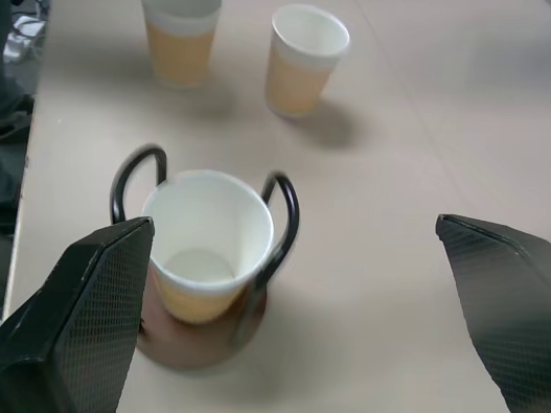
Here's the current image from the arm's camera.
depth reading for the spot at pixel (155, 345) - 0.270 m
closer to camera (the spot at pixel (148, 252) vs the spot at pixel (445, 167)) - the spot at pixel (148, 252)
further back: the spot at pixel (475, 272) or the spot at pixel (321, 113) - the spot at pixel (321, 113)
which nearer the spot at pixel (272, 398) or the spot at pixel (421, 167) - the spot at pixel (272, 398)
